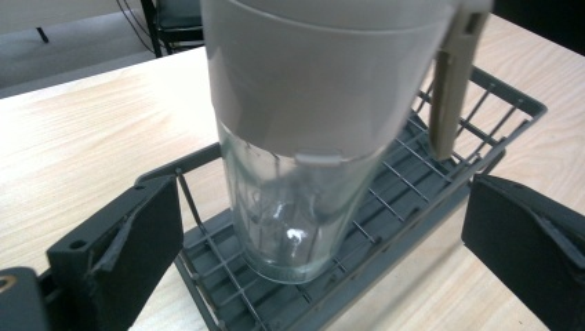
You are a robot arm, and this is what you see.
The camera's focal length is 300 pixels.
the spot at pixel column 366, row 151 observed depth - 79 mm
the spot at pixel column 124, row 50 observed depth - 1416 mm
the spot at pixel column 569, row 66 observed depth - 427 mm
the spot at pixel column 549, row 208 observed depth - 61 mm
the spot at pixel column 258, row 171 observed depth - 88 mm
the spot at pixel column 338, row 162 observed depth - 79 mm
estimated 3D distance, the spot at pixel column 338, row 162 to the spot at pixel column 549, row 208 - 45 mm
